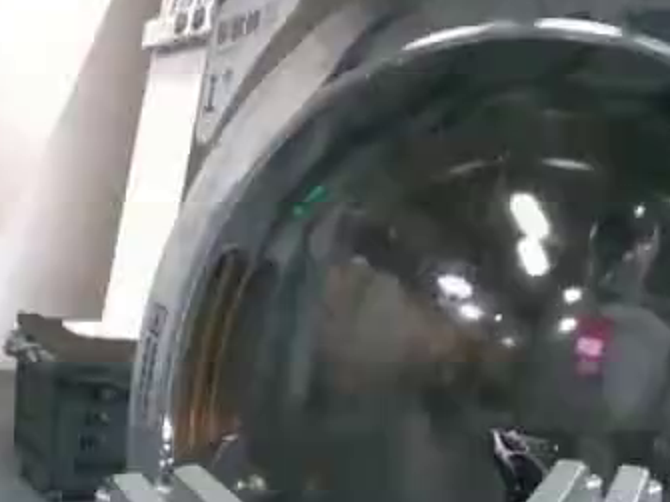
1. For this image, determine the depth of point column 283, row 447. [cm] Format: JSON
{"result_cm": 45.7}
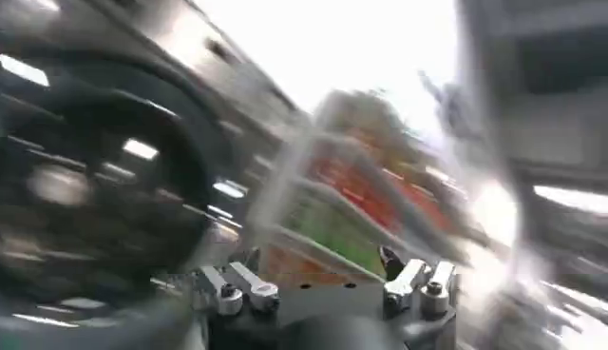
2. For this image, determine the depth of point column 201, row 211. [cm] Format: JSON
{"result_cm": 76.7}
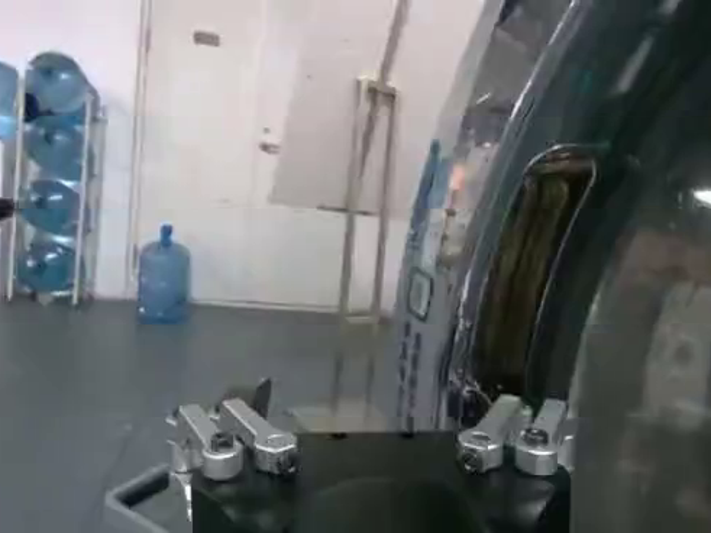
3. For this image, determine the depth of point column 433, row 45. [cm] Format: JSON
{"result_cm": 142.6}
